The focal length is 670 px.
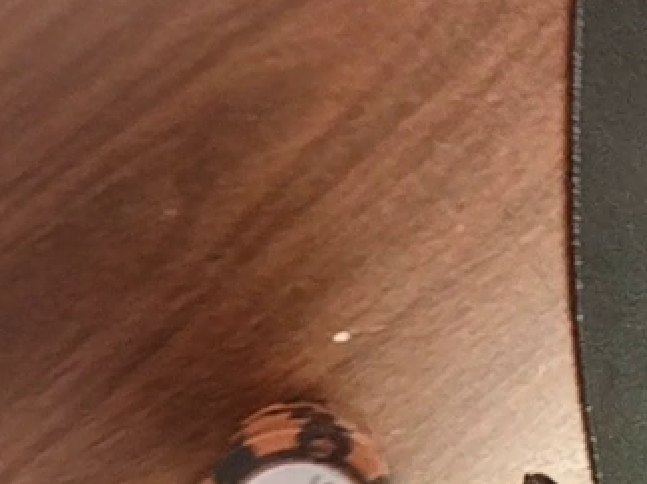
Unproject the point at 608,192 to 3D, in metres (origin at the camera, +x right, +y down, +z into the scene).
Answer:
(0.072, -0.011, 0.158)

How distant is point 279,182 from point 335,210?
0.047 ft

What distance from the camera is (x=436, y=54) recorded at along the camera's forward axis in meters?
0.156

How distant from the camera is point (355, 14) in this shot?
0.154 metres

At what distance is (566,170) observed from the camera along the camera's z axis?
15.9 centimetres

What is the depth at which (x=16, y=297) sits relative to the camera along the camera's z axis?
0.151m

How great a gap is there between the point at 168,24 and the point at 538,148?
95 millimetres

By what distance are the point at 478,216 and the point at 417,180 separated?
17 millimetres

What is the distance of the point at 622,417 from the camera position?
161mm

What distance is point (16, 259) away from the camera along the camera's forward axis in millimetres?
151

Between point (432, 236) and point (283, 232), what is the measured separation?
35 millimetres

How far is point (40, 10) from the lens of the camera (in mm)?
148

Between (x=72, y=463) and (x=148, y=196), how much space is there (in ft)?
0.230

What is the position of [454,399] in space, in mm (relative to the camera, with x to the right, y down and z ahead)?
(32, 38, 160)

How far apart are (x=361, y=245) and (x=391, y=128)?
2.8cm

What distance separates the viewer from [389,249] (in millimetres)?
157

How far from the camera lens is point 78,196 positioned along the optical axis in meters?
0.151

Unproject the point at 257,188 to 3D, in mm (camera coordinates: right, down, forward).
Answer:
(-15, -12, 154)
